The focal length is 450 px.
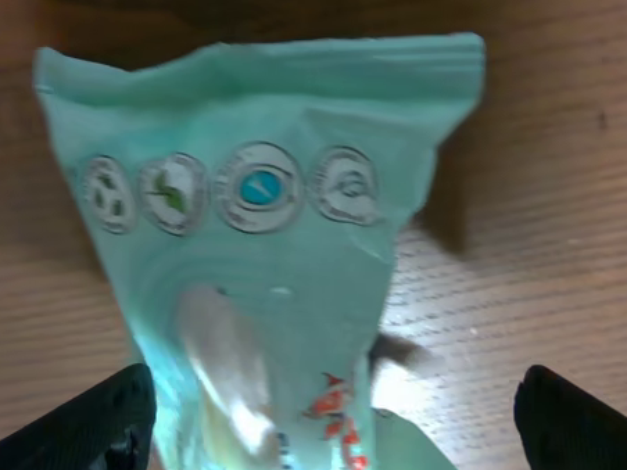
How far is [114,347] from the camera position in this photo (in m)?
0.123

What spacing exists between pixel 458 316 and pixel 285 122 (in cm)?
8.2

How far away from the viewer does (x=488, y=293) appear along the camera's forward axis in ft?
0.400

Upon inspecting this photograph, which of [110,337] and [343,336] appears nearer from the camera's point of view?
[343,336]

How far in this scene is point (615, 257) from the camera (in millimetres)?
120

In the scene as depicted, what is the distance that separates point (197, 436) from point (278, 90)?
2.59 inches

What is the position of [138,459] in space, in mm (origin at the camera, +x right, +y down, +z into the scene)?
(-35, 44, 91)

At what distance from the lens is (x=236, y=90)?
0.234ft

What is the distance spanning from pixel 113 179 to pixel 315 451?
0.193 feet

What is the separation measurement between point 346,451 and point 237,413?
0.073 feet

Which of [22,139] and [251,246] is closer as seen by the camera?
[251,246]

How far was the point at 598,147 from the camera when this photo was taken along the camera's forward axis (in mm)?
109

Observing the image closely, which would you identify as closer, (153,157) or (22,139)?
(153,157)

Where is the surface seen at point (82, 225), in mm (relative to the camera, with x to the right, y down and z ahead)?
(-55, -2, 111)

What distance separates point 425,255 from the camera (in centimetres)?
11.7

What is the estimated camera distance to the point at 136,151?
73 millimetres

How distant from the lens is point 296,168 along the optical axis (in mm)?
67

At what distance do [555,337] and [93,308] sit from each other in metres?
0.128

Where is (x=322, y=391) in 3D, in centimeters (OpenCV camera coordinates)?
(0.2, 2.7, 7.9)

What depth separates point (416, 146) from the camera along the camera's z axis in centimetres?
7.0
